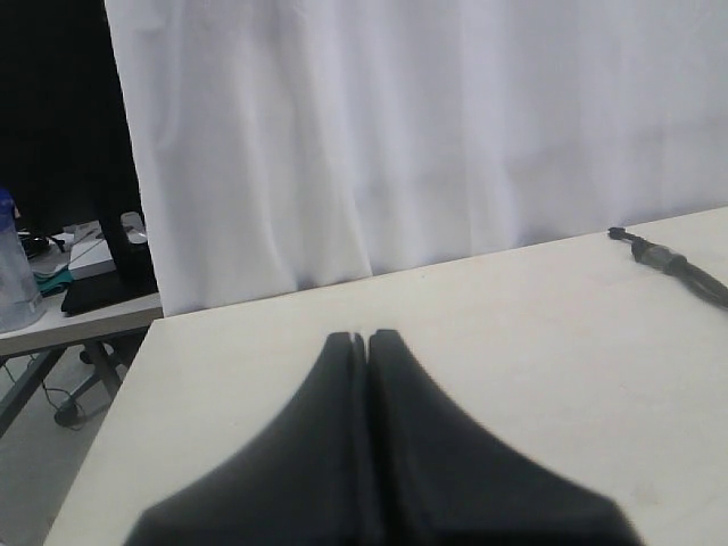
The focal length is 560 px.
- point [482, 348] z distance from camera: 54.0 centimetres
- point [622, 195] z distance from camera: 74.3 centimetres
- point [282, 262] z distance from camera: 70.8 centimetres
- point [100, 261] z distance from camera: 93.7 centimetres
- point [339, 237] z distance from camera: 69.9 centimetres
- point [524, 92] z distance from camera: 67.7 centimetres
